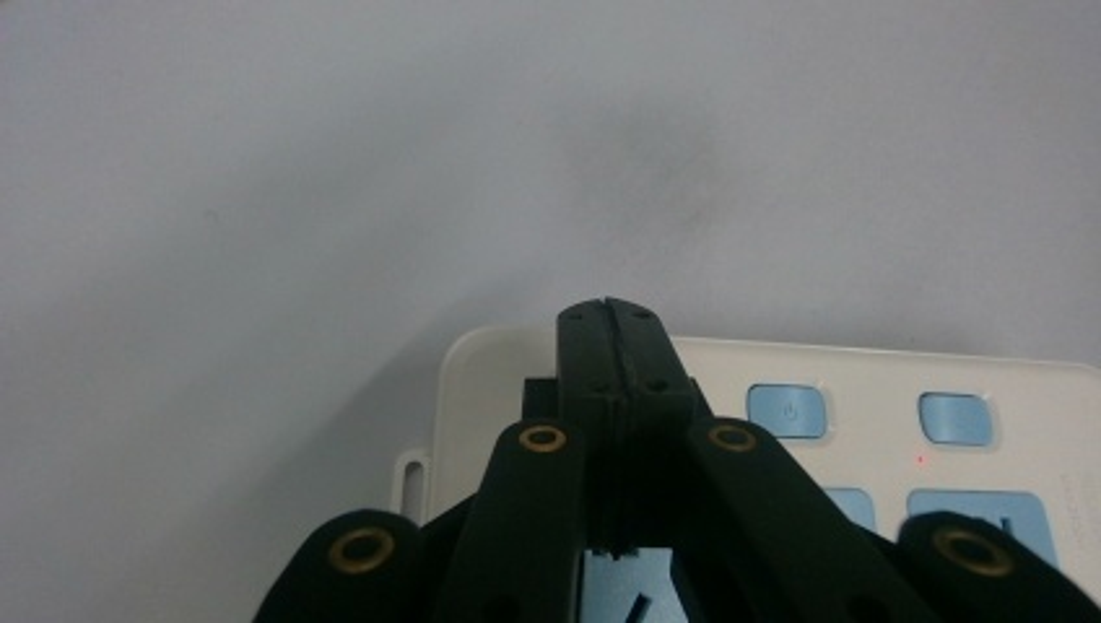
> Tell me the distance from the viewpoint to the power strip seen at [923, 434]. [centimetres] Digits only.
13
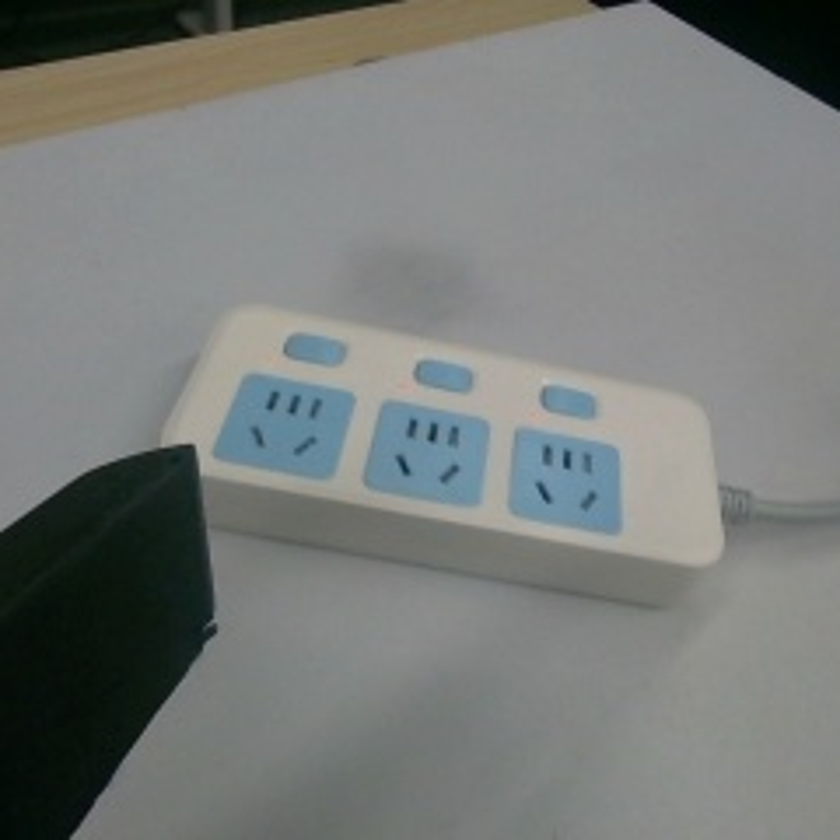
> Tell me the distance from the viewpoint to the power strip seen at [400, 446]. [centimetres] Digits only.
23
